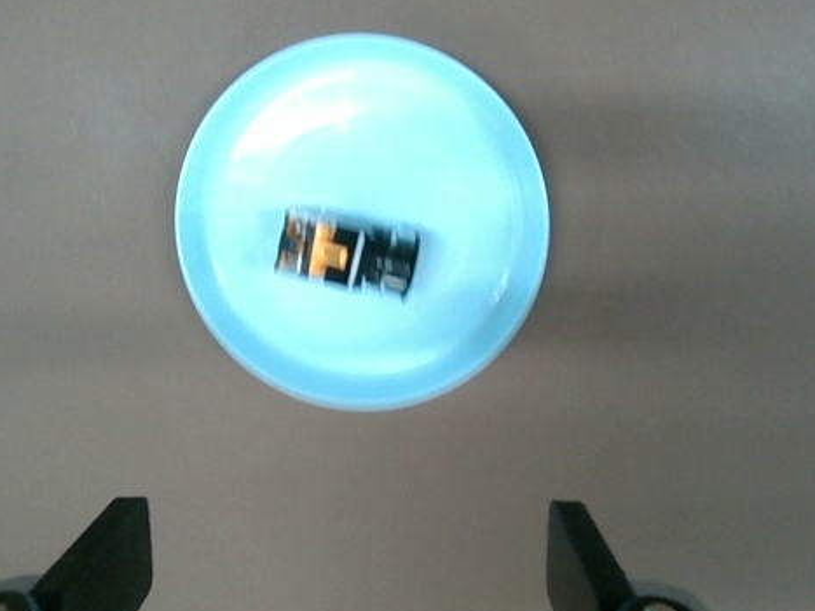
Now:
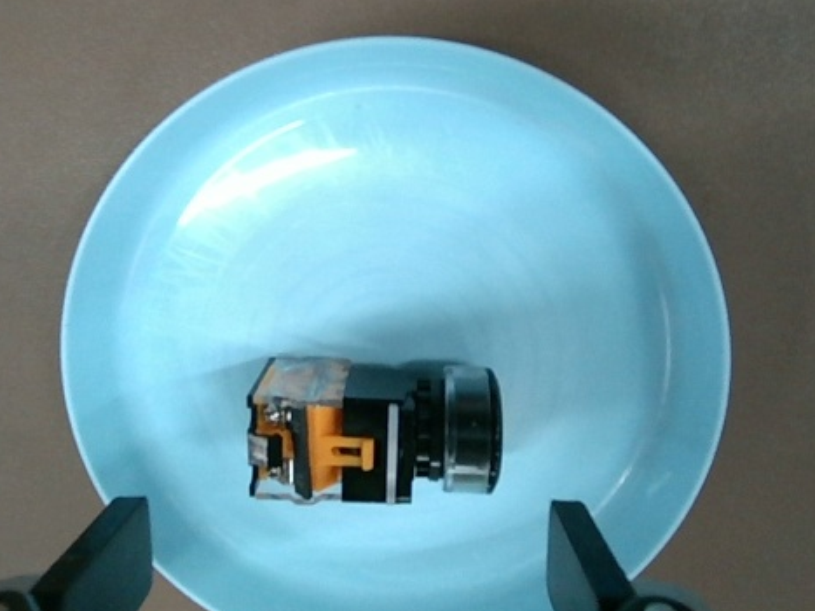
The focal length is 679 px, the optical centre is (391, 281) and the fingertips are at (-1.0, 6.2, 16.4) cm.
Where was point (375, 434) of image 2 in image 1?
[349, 246]
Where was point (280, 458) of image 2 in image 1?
[295, 250]
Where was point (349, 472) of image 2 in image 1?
[330, 269]
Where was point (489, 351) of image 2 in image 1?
[420, 221]
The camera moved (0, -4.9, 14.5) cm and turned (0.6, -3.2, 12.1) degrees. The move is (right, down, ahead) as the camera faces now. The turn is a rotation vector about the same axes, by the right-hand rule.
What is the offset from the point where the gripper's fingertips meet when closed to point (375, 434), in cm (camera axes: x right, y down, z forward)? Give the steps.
Match in image 1: (349, 246)
Lens distortion: small
With the camera's turn undone = (349, 246) rotated by (-0.6, 3.2, -12.1) degrees = (381, 259)
Parallax in y = 259 - 434 = -175 px
Pixels from centre = 259 - 281 = -22 px
Depth = (focal length · move down - pixels from centre · move ahead) / parallax = (679 · (-4.9) - (-22) · 14.5) / (-175) = (-3327.1 - (-319)) / (-175) = -3008.1 / (-175) = 17.2 cm
Right of the camera = (x - centre x) · depth / focal length = (375 - 391) · 17.2 / 679 = -0.4 cm
Down from the camera = (y - centre y) · depth / focal length = (434 - 281) · 17.2 / 679 = 3.9 cm
From the fingertips = (right, down, depth) - fingertips = (-0.4, 3.9, 17.2) - (-1.0, 6.2, 16.4) = (0.6, -2.3, 0.8) cm
Is that point where the fingertips would close? no
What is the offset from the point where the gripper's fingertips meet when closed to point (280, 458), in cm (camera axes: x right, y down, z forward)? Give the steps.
Match in image 1: (295, 250)
Lens distortion: small
With the camera's turn undone = (295, 250) rotated by (-0.6, 3.2, -12.1) degrees = (330, 274)
Parallax in y = 274 - 458 = -184 px
Pixels from centre = 274 - 281 = -7 px
Depth = (focal length · move down - pixels from centre · move ahead) / parallax = (679 · (-4.9) - (-7) · 14.5) / (-184) = (-3327.1 - (-101.5)) / (-184) = -3225.6 / (-184) = 17.5 cm
Right of the camera = (x - centre x) · depth / focal length = (280 - 391) · 17.5 / 679 = -2.9 cm
Down from the camera = (y - centre y) · depth / focal length = (458 - 281) · 17.5 / 679 = 4.6 cm
From the fingertips = (right, down, depth) - fingertips = (-2.9, 4.6, 17.5) - (-1.0, 6.2, 16.4) = (-1.9, -1.6, 1.1) cm
Is that point where the fingertips would close? maybe
